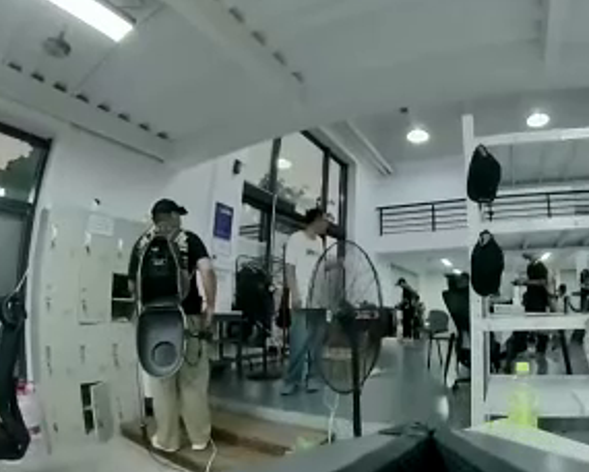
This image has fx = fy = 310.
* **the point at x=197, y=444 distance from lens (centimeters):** 216.2
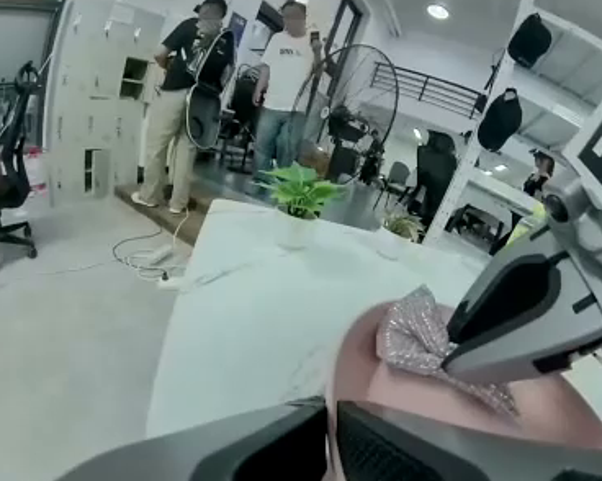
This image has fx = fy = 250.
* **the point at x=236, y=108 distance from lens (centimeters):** 372.1
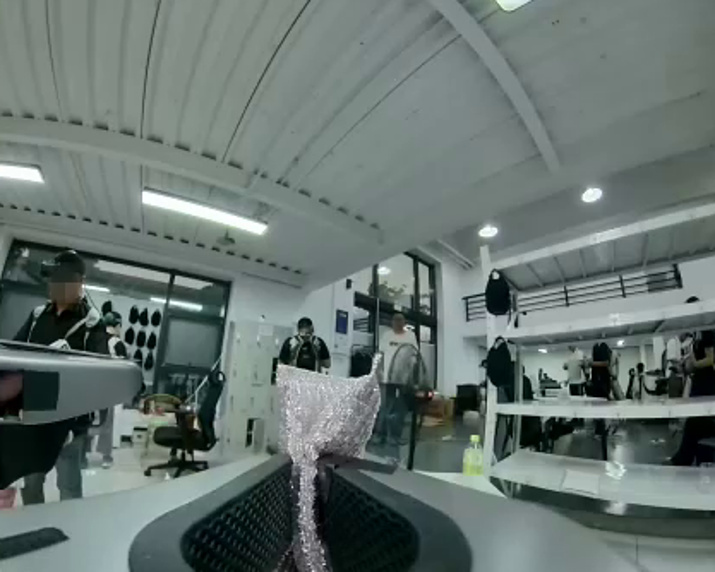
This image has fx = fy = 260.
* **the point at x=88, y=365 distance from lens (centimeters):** 7.5
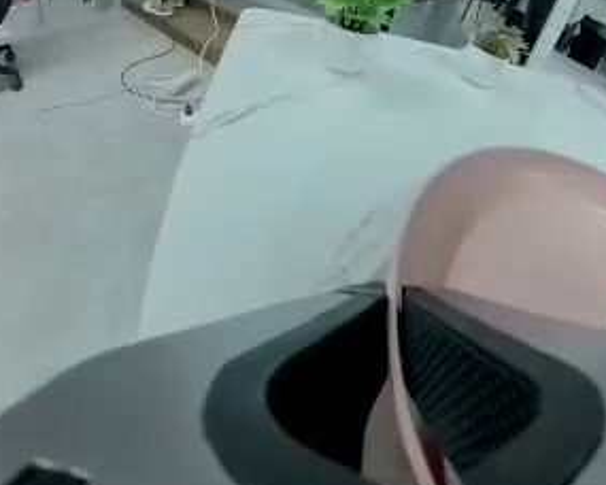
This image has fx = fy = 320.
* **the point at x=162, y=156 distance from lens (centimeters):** 137.3
